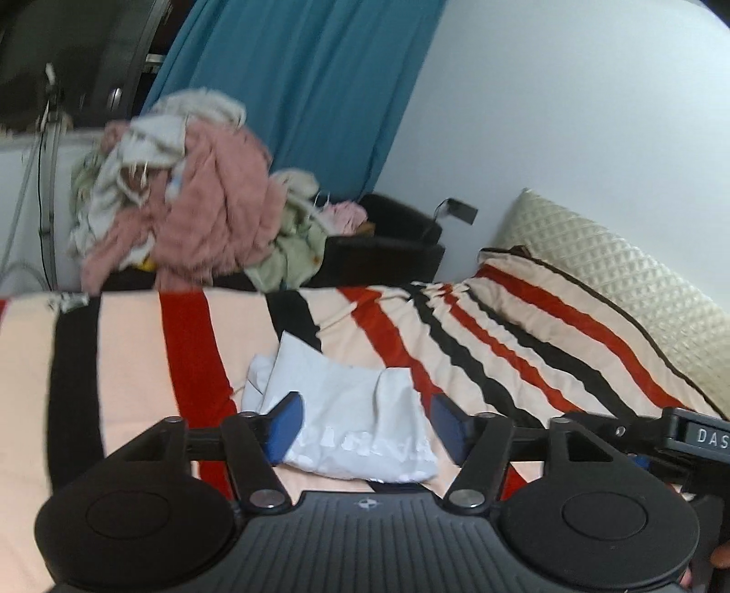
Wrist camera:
the black box @ (388, 247) distance to camera	1.38 meters.
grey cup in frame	N.
striped bed cover (x, y)	(137, 356)
